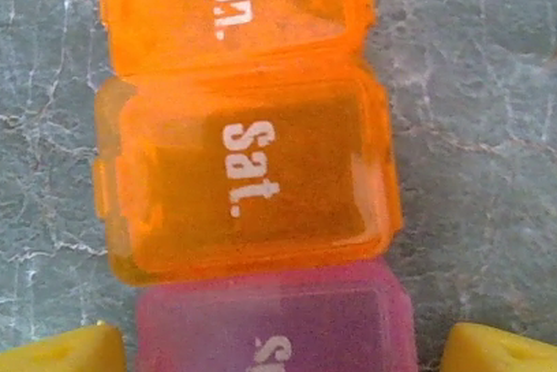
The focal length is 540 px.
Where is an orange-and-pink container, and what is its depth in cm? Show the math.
Pixel: (246, 171)
Edges: (96, 206), (395, 170)
Size in pixels = √((395 - 96)² + (206 - 170)²) = 301 px
Physical size ≈ 4.5 cm
Distance from the camera = focal length × physical size / size in pixels = 540 × 4.5 / 301 = 8.1 cm
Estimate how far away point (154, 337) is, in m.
0.08
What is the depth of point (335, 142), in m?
0.07
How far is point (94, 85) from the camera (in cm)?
10.5
